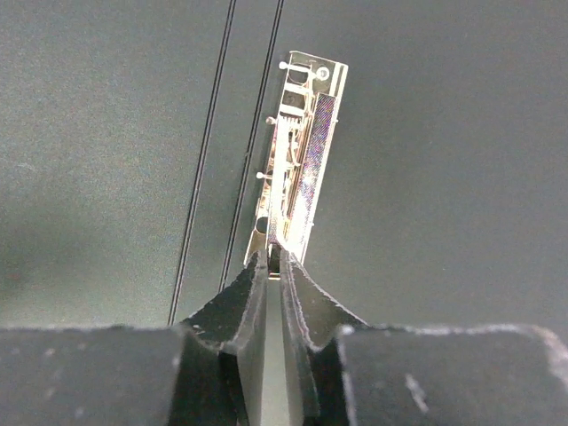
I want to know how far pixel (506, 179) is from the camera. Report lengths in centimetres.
Its depth is about 20.3cm.
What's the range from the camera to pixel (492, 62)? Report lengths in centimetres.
Close to 19.2cm.
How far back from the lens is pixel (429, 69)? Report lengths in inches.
Estimated at 7.3in.
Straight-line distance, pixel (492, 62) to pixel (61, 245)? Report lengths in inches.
~8.6in
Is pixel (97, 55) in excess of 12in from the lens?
no
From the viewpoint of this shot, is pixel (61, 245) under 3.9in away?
no
